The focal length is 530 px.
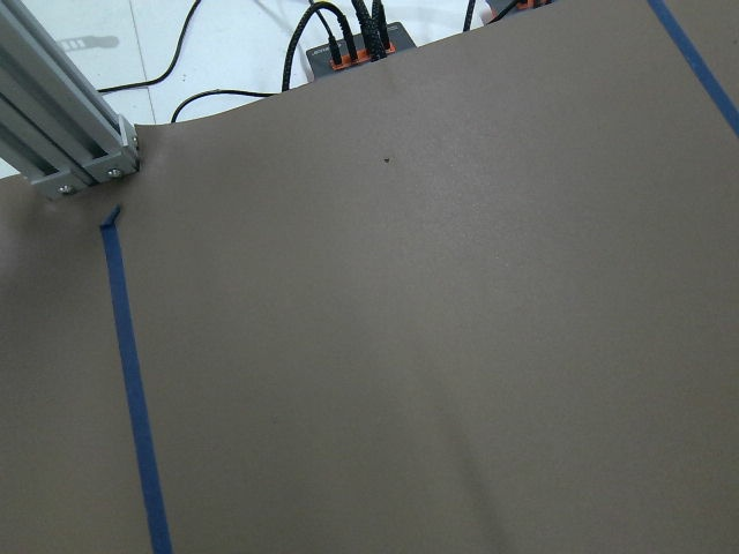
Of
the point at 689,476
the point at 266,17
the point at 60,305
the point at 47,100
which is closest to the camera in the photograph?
the point at 689,476

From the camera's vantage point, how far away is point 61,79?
0.281m

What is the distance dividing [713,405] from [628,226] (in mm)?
108

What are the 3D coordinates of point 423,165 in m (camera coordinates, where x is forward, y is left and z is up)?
(0.345, -0.034, 0.071)

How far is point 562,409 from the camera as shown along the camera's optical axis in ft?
0.936

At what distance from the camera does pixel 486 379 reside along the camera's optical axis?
29.4cm

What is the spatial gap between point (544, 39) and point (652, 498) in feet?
0.967

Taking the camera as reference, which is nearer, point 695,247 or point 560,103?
point 695,247

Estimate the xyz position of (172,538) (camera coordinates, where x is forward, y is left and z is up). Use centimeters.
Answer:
(28.0, 10.4, -13.8)

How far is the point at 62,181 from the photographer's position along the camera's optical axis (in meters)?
0.344

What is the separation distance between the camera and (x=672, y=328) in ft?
0.966

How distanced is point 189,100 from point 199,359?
29.9cm

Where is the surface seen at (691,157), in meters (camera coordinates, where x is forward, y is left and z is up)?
(0.329, -0.198, 0.073)

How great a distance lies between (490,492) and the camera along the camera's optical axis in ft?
0.900

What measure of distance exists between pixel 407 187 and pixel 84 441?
0.241 metres

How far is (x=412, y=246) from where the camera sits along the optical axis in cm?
32.6

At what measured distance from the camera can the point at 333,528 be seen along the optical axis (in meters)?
0.275

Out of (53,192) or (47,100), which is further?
(53,192)

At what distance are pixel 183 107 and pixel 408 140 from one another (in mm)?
268

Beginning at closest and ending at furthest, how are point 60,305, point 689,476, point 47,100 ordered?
point 689,476, point 47,100, point 60,305

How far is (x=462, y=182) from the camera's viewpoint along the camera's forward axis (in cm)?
33.8

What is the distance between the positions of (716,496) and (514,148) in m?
0.222

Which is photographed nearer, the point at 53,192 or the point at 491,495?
the point at 491,495
